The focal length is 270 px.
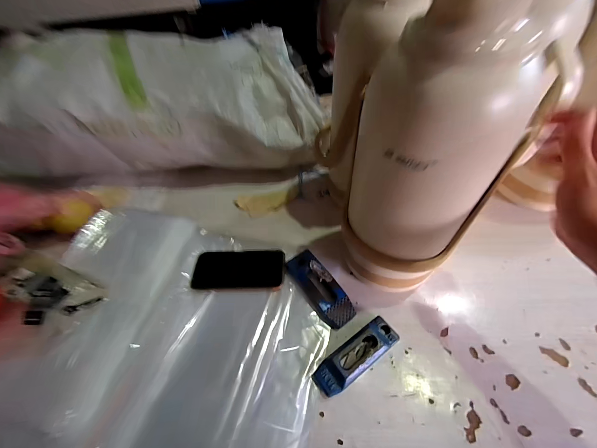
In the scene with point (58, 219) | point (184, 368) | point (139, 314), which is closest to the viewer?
point (184, 368)

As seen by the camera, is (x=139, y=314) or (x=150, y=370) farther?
(x=139, y=314)

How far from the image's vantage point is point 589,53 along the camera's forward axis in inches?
14.79

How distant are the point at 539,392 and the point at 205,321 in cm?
48.6

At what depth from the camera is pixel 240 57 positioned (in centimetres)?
57.8

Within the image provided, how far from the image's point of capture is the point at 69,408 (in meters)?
0.38

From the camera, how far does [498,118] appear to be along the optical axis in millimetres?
235

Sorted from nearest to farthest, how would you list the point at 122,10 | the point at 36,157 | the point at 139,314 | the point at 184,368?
the point at 184,368
the point at 139,314
the point at 36,157
the point at 122,10

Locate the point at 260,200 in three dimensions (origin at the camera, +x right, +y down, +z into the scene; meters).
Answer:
(-0.085, -0.052, 0.598)

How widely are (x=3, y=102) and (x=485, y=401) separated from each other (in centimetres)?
93.7

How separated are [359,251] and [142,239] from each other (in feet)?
1.40

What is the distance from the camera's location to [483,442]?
0.33 meters

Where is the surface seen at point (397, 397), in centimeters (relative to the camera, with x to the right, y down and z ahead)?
(13.4, 23.5, 36.6)

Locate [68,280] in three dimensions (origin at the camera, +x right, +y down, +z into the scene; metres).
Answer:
(-0.380, 0.094, 0.446)

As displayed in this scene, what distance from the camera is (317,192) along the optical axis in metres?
0.61

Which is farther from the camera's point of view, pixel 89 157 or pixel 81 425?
pixel 89 157

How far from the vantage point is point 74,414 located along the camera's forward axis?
372 millimetres

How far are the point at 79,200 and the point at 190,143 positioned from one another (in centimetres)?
24.5

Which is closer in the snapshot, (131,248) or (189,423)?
(189,423)

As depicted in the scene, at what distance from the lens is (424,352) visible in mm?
399

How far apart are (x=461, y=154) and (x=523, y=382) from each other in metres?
0.34

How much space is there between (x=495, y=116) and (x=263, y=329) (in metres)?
0.39

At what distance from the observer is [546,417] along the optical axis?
13.57 inches
